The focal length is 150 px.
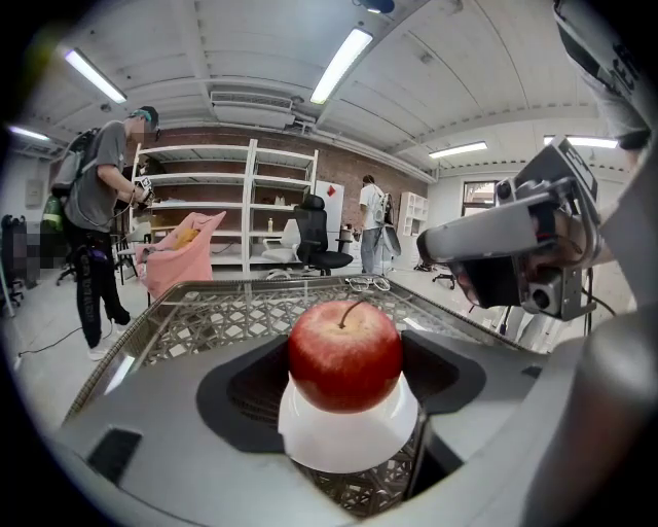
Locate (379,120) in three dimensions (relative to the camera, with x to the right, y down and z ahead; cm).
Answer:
(71.1, -244.4, 211.2)

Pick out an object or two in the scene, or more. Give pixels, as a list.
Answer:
- plate [349, 437]
- red fruit [344, 350]

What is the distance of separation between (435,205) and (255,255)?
14.871ft

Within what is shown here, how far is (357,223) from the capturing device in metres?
3.297

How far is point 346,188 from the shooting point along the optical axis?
119.17 inches

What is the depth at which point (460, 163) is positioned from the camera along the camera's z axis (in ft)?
9.224

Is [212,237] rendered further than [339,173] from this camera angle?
No

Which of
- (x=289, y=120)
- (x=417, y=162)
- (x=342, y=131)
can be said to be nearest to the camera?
(x=289, y=120)

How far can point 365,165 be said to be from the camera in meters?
3.069

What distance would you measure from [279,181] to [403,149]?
2629 mm

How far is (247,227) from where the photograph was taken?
1.950 metres

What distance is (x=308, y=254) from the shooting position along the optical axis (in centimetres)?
148.8

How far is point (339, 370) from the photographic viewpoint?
8.0 centimetres

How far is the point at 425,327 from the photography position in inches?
10.99

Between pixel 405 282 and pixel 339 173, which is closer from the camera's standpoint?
pixel 405 282

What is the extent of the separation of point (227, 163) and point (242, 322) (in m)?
2.972

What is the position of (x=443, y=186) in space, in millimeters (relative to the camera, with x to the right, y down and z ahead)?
(2861, -2014, 3527)

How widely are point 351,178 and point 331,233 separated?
1.397m
